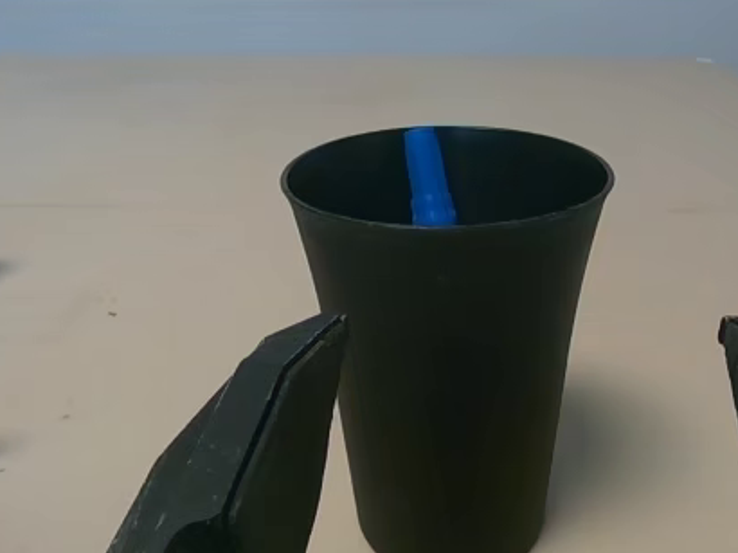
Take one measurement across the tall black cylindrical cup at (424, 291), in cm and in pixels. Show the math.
Actual span: about 12.7 cm
Edges: (372, 545), (458, 129)
Apparent span = sqrt((458 - 372)^2 + (545 - 129)^2) = 425 px
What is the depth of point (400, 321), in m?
0.162
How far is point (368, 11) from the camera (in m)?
1.309
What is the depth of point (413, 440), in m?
0.182
